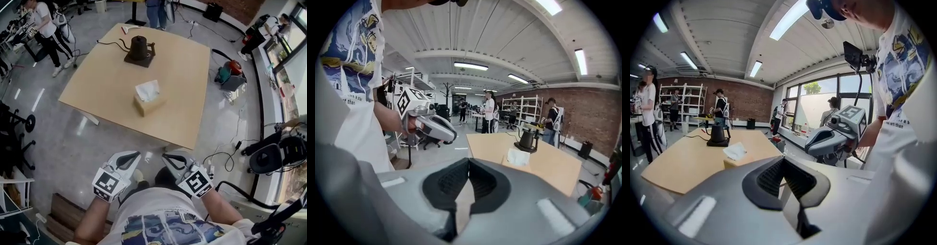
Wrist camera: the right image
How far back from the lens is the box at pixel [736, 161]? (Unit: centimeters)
30.9 cm.
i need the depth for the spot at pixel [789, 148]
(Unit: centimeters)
238.8 cm.
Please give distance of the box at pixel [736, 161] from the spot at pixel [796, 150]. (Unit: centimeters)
223.8 cm.
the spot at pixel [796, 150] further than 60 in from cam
Yes.
